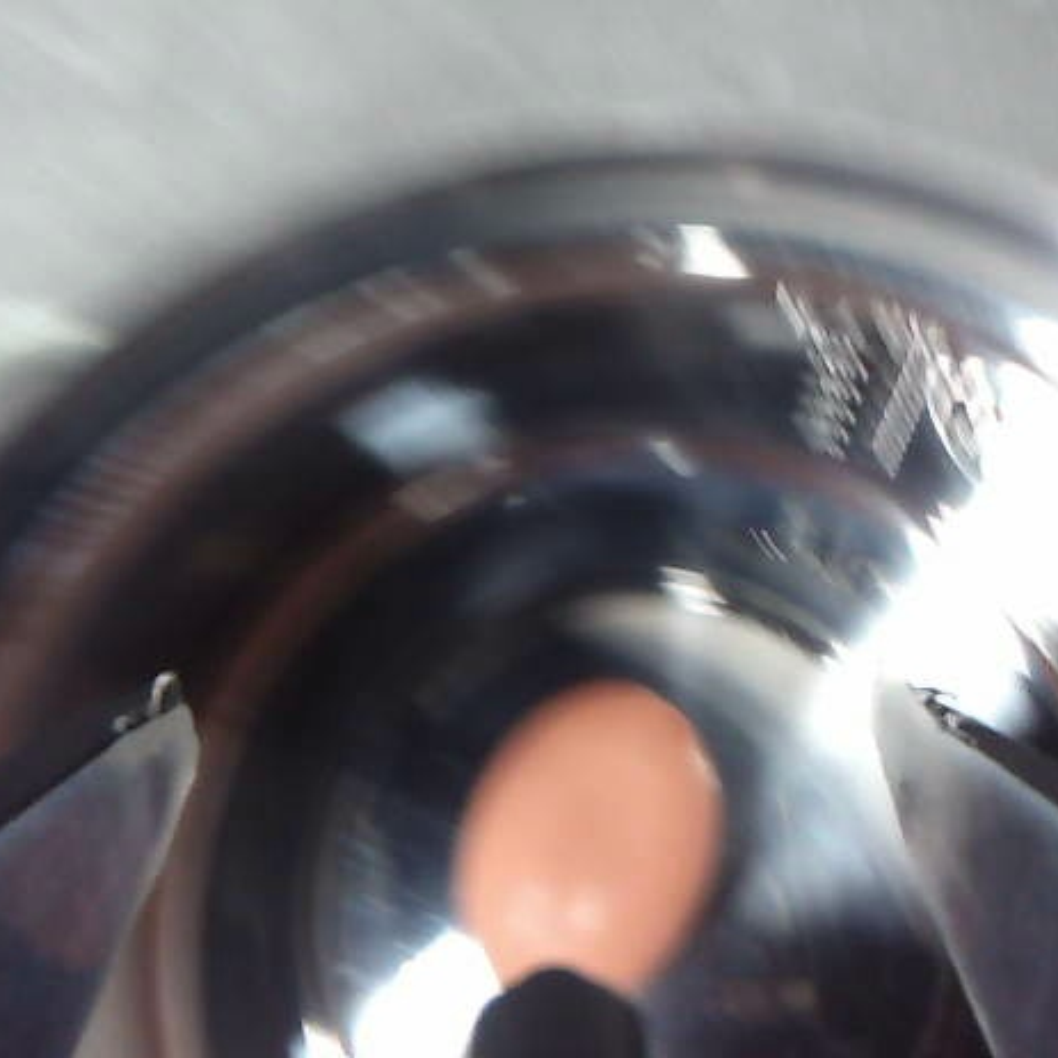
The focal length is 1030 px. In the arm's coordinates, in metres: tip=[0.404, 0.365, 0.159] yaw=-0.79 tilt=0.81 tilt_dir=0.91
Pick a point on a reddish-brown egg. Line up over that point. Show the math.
Reddish-brown egg: pixel (590, 830)
Spot straight below the gripper: (571, 771)
Gap right in the picture ≈ 0.004 m
Gap up in the picture ≈ -0.009 m
Picture right, in the arm's axes = (cos(yaw), sin(yaw)) = (cos(-0.79), sin(-0.79)) = (0.704, -0.710)
Picture up, in the arm's axes = (-sin(yaw), cos(yaw)) = (0.710, 0.704)
Move = gap right × picture right + gap up × picture up = 0.004 × (0.704, -0.710) + (-0.009) × (0.710, 0.704) = (-0.004, -0.009) m
Target = tip + move = (0.404, 0.365) + (-0.004, -0.009) = (0.400, 0.356) m
Length of the move = √((-0.004)² + (-0.009)²) = 0.010 m
Already lined up (within 0.02 m)? 0.010 < 0.02, so yes
